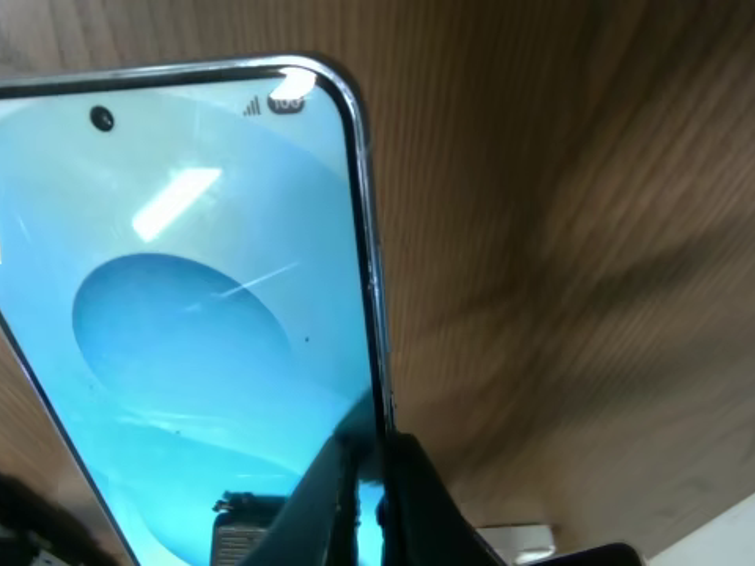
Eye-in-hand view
Estimate the gripper-frame move that brings the fingertips to the phone at pixel 148,195. Use a full sentence.

Along the gripper's own axes, the phone at pixel 148,195 is offset from the fingertips by 1.2 inches left, 2.0 inches up and 0.0 inches forward.

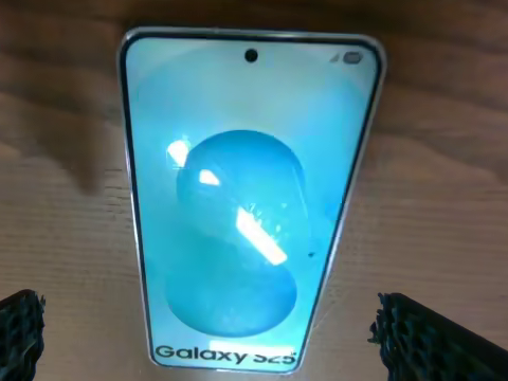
Estimate the gripper-frame move that brings the fingertips to the phone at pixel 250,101. Use a full sentence.

Along the gripper's own axes, the phone is offset from the fingertips by 0.5 inches right, 2.1 inches up and 0.9 inches forward.

